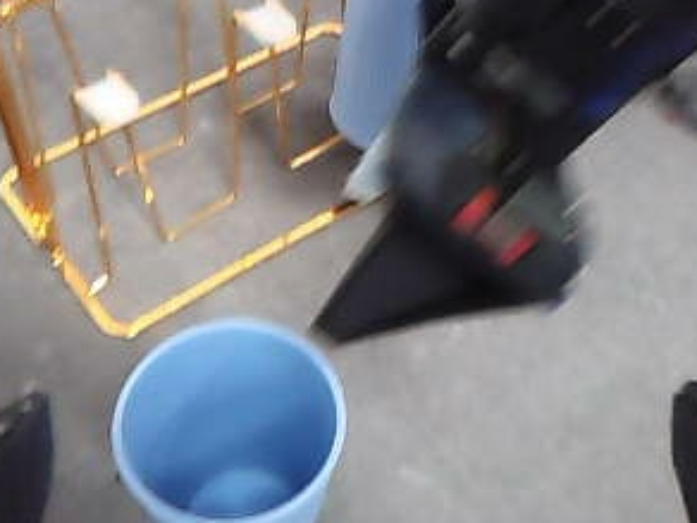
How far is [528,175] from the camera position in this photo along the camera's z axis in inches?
12.38

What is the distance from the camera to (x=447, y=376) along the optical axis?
52.9cm

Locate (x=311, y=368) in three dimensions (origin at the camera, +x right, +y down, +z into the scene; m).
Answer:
(-0.014, 0.041, 0.413)

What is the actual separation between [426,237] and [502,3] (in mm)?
76

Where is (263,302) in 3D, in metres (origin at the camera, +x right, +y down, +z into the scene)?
(-0.043, 0.020, 0.549)

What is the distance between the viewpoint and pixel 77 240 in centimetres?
56.7

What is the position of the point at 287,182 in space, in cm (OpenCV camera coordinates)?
(-3.3, -4.3, 59.4)

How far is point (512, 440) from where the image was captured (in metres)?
0.509

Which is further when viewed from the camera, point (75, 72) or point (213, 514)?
point (75, 72)

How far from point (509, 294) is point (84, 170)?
0.330 meters

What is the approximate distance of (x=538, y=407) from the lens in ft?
1.703

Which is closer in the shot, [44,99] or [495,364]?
[495,364]

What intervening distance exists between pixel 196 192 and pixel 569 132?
0.315 metres

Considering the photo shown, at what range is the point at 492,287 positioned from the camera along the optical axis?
336mm

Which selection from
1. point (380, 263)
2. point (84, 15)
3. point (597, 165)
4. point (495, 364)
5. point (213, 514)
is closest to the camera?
point (380, 263)

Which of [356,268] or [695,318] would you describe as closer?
[356,268]

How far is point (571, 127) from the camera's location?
0.307 m

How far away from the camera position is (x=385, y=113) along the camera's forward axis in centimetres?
54.4

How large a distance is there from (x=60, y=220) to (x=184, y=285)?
7.9 cm

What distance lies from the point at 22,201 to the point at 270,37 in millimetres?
196

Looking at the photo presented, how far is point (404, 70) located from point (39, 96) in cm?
23.2

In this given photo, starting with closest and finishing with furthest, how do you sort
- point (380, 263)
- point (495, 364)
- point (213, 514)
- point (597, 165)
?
point (380, 263)
point (213, 514)
point (495, 364)
point (597, 165)

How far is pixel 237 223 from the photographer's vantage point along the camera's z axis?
0.577 metres
